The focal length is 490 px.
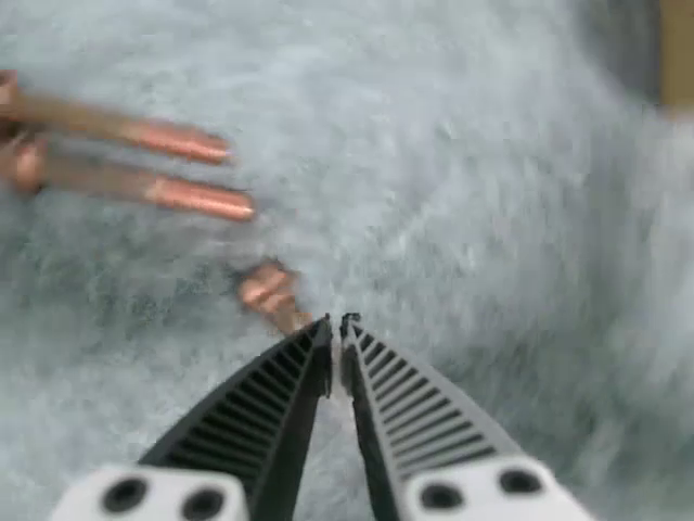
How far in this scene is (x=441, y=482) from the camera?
0.234 ft

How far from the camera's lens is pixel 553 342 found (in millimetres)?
168

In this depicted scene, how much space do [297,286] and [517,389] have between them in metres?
0.082

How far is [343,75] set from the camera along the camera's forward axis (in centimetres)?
16.3

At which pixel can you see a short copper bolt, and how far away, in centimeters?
[272,296], 14.4 centimeters

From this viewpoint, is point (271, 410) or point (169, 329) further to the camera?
point (169, 329)

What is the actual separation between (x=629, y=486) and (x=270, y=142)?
0.558ft

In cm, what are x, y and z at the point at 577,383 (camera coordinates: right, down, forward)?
(7.9, 4.2, 16.8)

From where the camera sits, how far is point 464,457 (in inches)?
3.07

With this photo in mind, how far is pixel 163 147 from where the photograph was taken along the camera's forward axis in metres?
0.150

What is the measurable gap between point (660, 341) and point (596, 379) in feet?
0.090

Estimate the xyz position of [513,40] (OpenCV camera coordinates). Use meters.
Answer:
(0.057, -0.076, 0.170)

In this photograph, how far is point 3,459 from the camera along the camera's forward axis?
0.147 m

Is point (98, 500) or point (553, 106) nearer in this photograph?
point (98, 500)

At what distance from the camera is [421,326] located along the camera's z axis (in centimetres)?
16.3

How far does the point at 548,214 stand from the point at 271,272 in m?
0.097

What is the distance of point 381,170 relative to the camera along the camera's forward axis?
0.163 m

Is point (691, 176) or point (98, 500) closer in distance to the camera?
point (98, 500)
